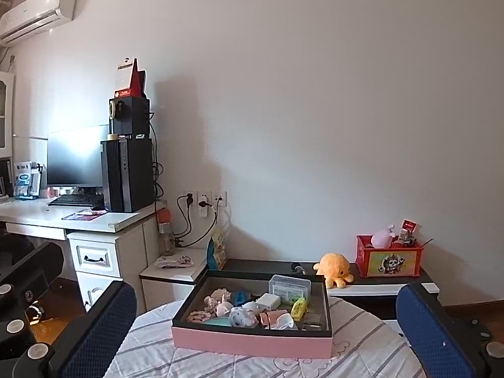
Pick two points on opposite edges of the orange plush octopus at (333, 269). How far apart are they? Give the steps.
Actual size ~ 18.6 cm
Opposite edges: (324, 254), (345, 286)
Size in the image = sqrt((345 - 324)**2 + (286 - 254)**2) = 38 px
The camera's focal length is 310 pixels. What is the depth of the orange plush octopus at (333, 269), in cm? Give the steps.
Depth = focal length * actual size / size in the image = 310 * 18.6 / 38 = 151.7 cm
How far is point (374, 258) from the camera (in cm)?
148.6
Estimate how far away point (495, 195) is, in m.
1.544
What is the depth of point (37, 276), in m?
0.109
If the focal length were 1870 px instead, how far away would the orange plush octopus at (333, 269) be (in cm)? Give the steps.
Depth = focal length * actual size / size in the image = 1870 * 18.6 / 38 = 915.3 cm
